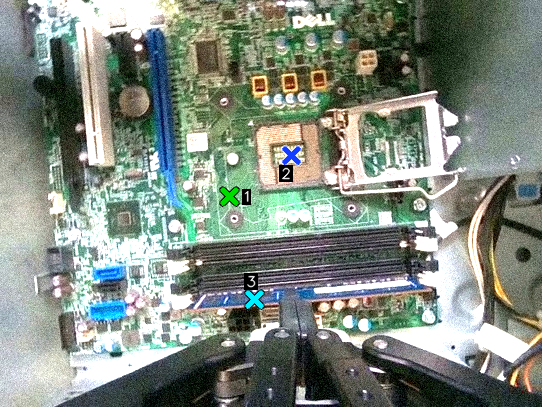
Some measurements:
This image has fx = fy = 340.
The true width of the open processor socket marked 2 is four centimetres.
